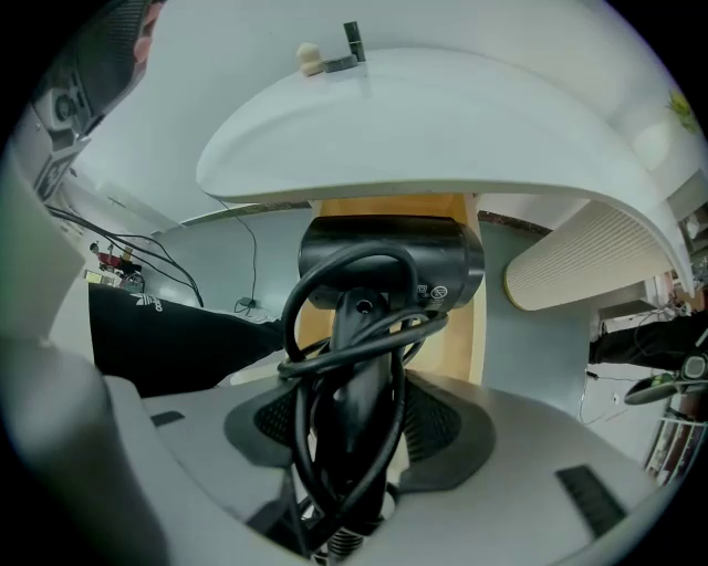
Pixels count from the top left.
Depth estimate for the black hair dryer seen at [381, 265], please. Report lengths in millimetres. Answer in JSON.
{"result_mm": 108}
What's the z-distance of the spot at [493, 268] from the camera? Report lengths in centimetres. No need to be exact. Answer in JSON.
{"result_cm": 68}
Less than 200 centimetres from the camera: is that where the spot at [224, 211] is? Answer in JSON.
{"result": true}
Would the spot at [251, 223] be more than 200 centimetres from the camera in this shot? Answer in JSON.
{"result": false}
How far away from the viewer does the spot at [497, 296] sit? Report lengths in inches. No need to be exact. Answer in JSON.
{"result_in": 26}
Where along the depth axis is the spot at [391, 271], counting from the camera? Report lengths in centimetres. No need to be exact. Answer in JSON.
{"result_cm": 11}
